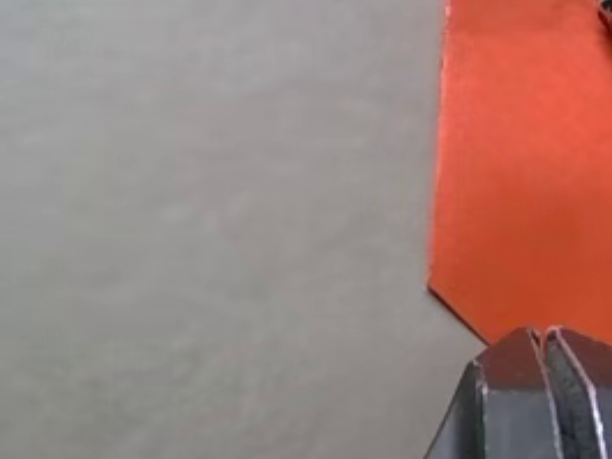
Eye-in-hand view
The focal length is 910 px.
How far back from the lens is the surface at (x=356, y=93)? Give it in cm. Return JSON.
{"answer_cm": 12.7}
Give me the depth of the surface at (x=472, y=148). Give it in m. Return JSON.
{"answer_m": 0.124}
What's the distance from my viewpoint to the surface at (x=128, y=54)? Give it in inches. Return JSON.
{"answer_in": 5.0}
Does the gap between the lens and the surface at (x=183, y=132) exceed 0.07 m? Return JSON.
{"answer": true}
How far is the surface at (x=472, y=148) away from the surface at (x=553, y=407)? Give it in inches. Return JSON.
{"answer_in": 2.3}
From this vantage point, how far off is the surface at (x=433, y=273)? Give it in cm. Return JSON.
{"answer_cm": 11.1}
